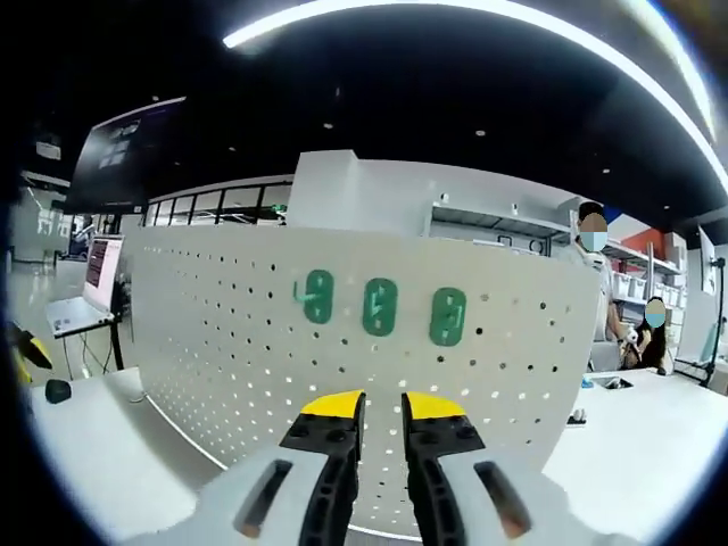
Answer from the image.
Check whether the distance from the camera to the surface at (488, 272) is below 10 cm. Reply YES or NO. NO.
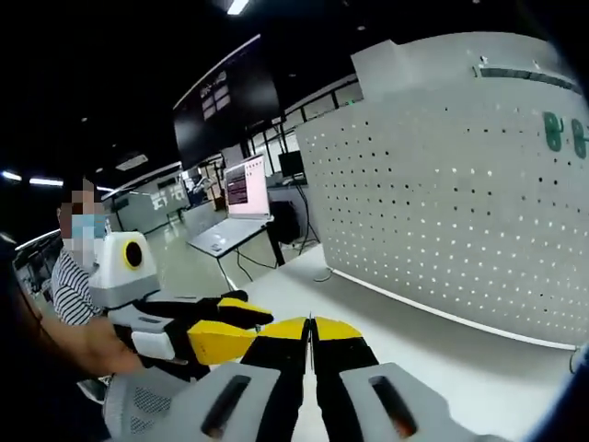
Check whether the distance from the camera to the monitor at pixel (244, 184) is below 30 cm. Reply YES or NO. NO.
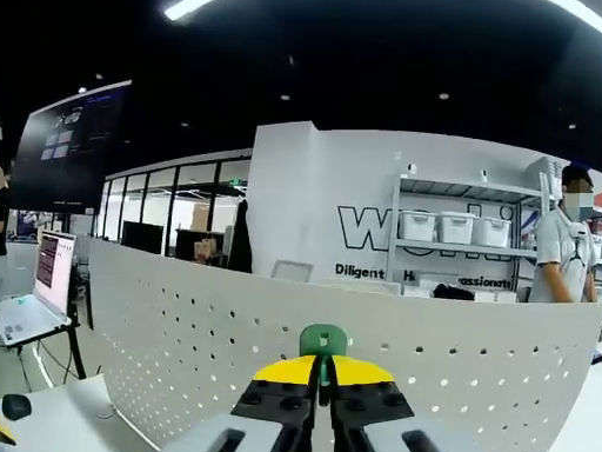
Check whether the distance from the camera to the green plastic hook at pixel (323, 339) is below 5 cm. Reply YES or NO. NO.
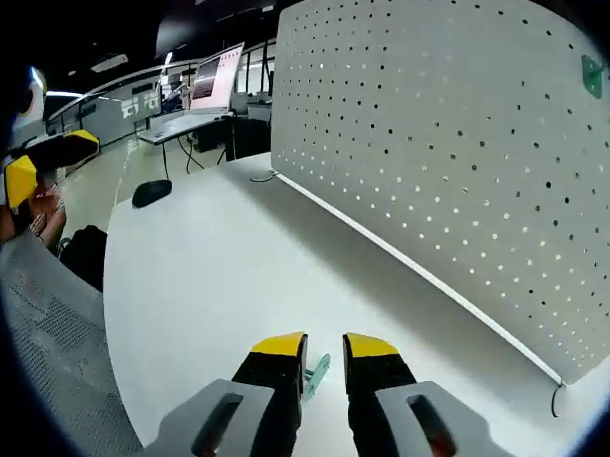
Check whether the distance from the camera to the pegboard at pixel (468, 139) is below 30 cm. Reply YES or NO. YES.
